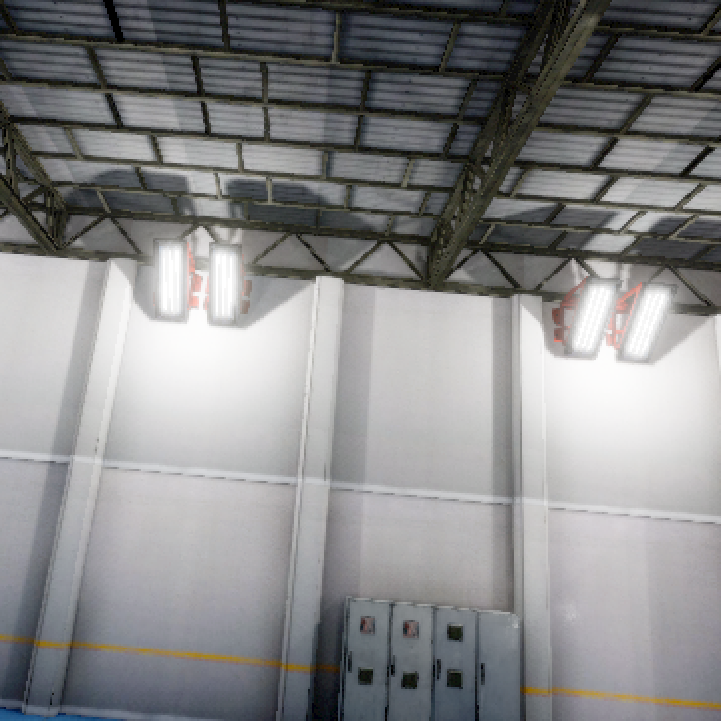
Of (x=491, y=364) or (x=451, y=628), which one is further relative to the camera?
(x=491, y=364)

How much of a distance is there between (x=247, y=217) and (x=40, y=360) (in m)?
4.86

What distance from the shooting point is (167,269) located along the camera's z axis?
450 inches

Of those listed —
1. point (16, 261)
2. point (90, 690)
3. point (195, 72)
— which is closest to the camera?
point (195, 72)

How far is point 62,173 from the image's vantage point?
37.1ft

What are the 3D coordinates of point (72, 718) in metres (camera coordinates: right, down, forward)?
(-4.64, 5.72, 9.85)

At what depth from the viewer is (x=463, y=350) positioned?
41.2 ft

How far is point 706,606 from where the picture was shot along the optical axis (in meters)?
11.8

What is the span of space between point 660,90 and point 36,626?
1247 cm

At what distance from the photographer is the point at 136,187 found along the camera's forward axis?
38.3 ft

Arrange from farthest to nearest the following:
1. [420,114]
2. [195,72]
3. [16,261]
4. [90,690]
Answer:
[16,261]
[90,690]
[420,114]
[195,72]

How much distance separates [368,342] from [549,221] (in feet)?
13.2

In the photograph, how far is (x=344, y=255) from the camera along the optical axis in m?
12.9

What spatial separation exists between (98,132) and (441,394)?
25.1 ft

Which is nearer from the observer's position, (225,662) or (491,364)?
(225,662)

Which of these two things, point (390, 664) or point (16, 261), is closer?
point (390, 664)

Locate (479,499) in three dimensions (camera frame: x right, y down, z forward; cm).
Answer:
(208, 250, 1179)

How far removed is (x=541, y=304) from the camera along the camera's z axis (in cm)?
1279

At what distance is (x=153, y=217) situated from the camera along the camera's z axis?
12.6m

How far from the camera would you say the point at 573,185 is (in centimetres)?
1116

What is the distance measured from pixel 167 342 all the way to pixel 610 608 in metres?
9.23

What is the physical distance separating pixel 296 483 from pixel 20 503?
493 centimetres

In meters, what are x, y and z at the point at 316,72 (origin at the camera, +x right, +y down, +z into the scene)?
(-0.64, -3.97, 8.66)
